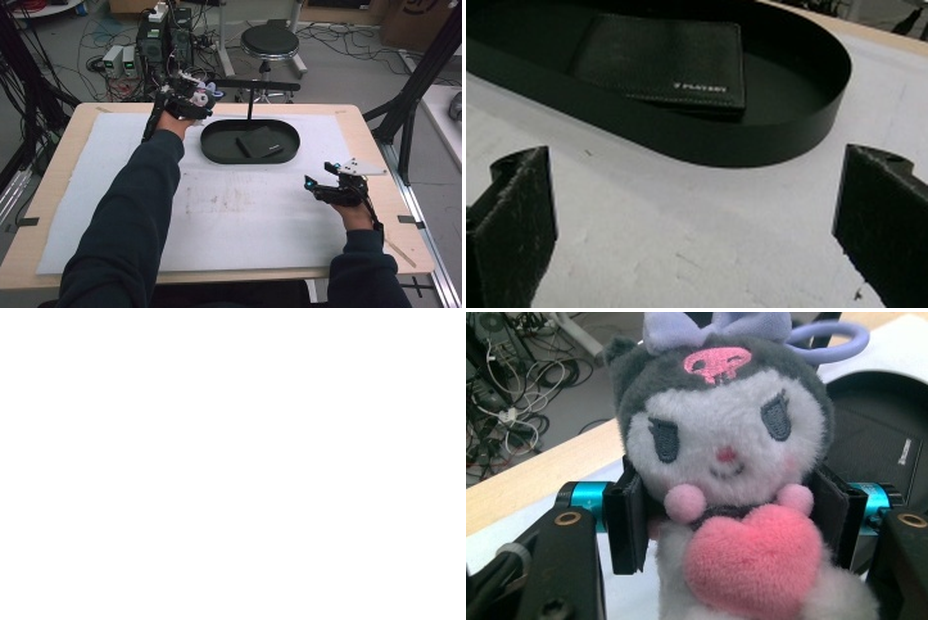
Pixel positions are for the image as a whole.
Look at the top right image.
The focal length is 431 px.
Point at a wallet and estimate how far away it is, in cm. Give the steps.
Location: (662, 66)
Edges: (577, 49), (742, 68)
Size in the image = sqrt((742 - 577)**2 + (68 - 49)**2) = 166 px
Physical size ~ 10.9 cm
Distance = focal length * physical size / size in the image = 431 * 10.9 / 166 = 28.3 cm
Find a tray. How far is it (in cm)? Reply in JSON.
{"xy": [796, 129], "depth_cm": 22.3}
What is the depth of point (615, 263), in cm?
19.0
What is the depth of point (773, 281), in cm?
18.6
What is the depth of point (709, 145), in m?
0.224
